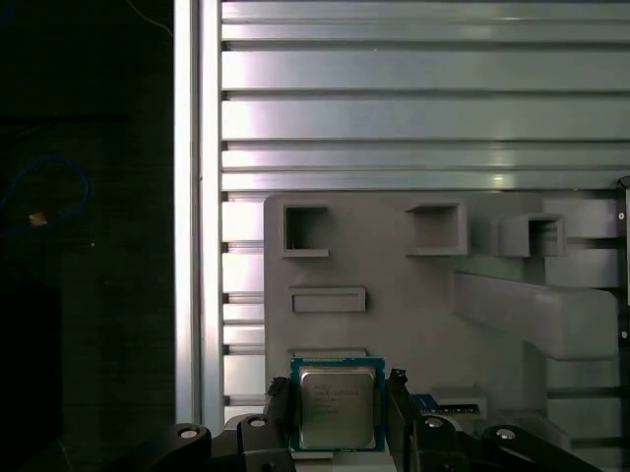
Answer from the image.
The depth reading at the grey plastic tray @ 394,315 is 29.9 centimeters.
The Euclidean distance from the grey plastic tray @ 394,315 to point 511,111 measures 18.8 centimeters.
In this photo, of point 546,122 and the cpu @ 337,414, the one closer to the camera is the cpu @ 337,414.
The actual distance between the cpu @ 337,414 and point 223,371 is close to 18.0 centimeters.
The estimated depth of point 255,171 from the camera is 30.8 centimeters.
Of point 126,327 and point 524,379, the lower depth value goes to point 524,379.
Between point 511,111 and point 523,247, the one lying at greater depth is point 511,111.
